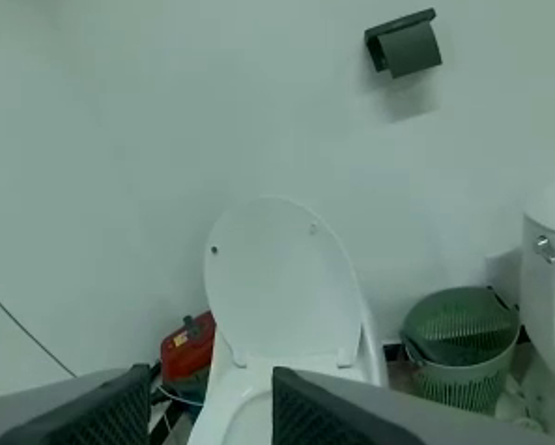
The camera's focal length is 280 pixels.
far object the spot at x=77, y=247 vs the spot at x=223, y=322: the spot at x=77, y=247
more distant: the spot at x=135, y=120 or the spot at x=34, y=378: the spot at x=135, y=120
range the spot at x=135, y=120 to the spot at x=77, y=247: 0.55 meters
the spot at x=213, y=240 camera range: 0.70 meters
